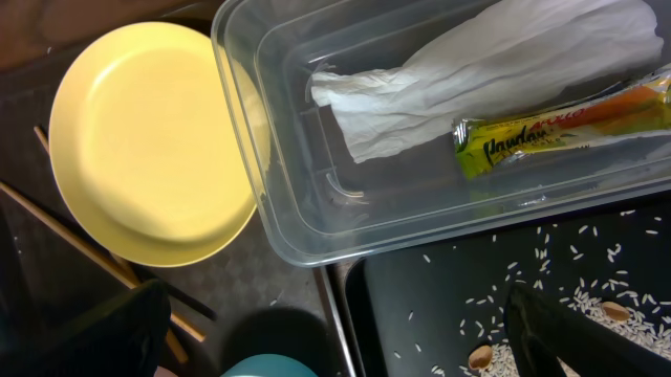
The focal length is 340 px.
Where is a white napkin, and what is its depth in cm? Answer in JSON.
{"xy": [537, 45], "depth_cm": 20.9}
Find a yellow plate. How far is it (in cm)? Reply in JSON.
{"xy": [152, 181], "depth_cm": 28.1}
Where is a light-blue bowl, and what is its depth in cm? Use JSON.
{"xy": [266, 361], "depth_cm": 26.8}
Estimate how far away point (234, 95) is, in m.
0.163
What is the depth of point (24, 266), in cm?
31.1
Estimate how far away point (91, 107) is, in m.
0.276
